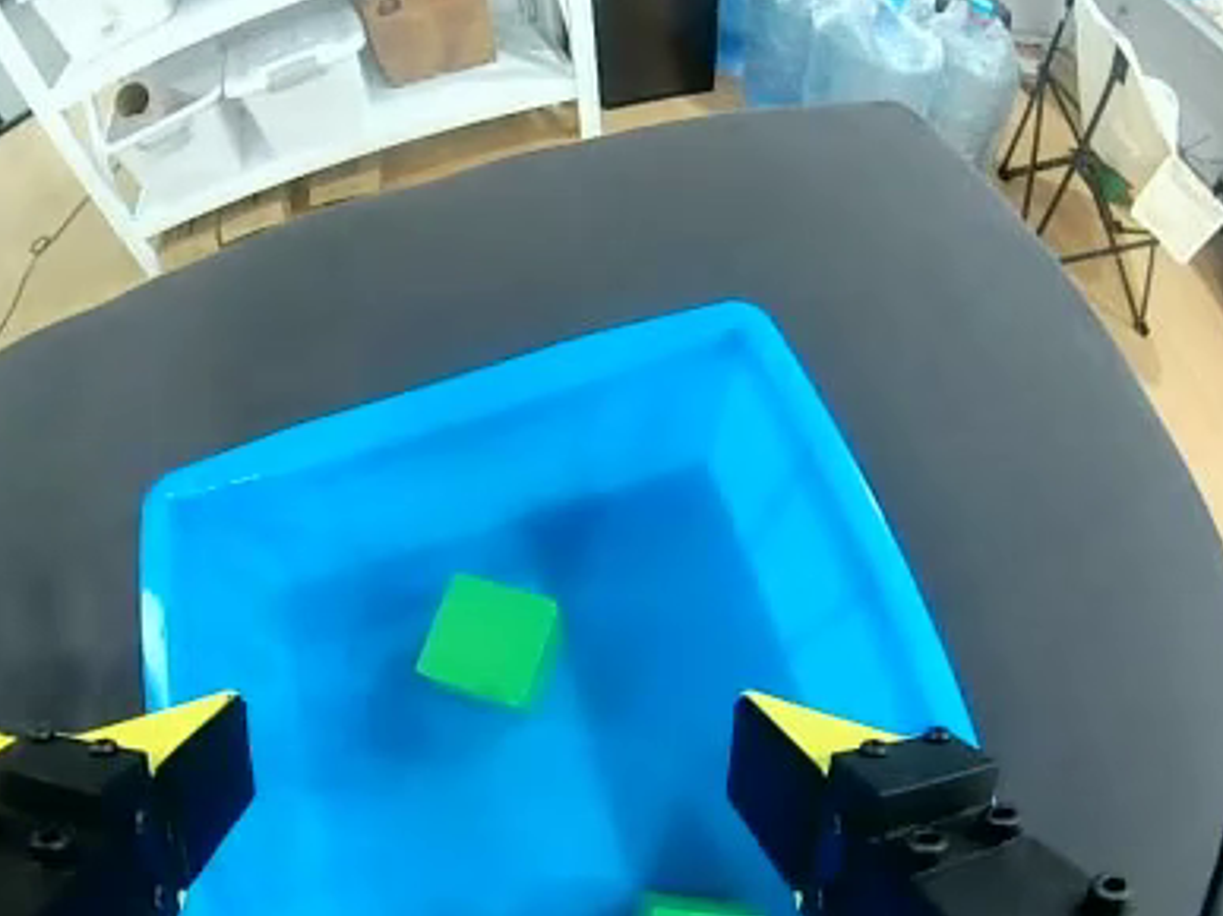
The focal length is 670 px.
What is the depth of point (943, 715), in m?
0.106
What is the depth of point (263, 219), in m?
1.399
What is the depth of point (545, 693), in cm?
18.8
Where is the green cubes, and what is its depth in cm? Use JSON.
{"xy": [488, 639], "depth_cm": 16.7}
